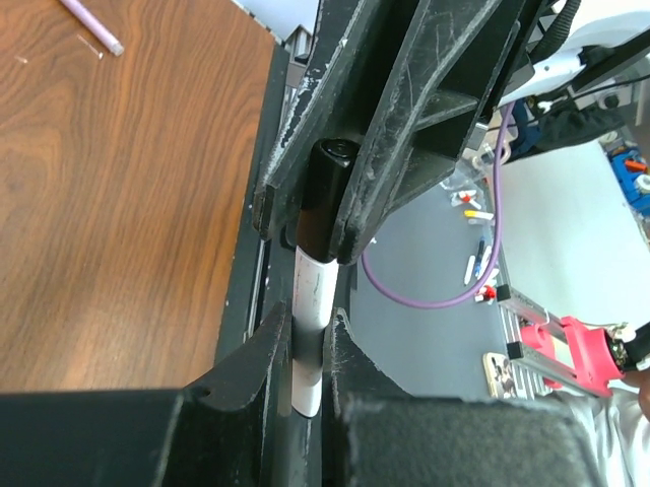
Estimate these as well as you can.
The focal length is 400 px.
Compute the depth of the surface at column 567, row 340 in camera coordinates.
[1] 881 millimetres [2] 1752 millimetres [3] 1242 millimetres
[1]

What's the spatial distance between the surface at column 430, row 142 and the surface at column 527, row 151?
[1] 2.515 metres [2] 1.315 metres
[2]

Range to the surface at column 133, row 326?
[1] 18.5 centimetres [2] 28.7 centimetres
[2]

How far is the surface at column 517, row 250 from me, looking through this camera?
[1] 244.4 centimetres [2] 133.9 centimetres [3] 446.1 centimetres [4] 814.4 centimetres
[1]

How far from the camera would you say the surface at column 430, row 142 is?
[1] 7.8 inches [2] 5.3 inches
[2]

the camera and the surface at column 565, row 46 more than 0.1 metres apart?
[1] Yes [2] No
[1]

